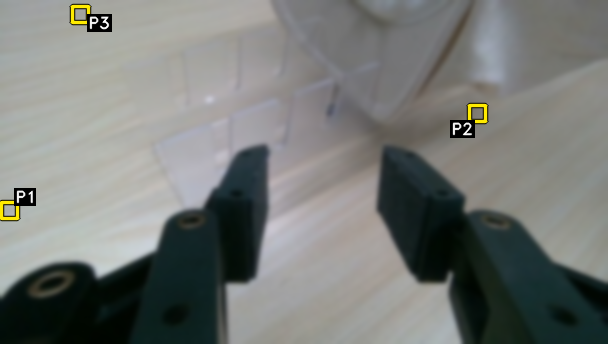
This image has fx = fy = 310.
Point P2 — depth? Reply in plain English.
28.9 centimeters, roughly.
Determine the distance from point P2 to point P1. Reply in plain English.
~36.5 centimeters
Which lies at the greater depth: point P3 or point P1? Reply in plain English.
Point P3 is the farther one.
